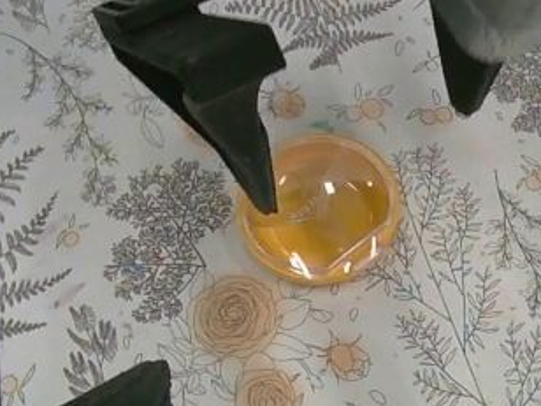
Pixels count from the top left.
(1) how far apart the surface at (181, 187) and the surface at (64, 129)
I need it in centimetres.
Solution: 7.3 cm
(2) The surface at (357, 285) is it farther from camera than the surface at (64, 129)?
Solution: nope
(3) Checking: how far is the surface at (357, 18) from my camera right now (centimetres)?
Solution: 38.8 cm
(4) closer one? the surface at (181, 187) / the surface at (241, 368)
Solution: the surface at (241, 368)
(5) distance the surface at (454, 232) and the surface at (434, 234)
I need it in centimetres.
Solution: 0.9 cm
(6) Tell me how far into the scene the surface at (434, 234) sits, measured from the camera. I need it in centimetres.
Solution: 32.0 cm
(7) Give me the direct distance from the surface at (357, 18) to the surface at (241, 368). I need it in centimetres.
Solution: 20.2 cm
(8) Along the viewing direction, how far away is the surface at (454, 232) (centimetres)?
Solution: 31.9 cm
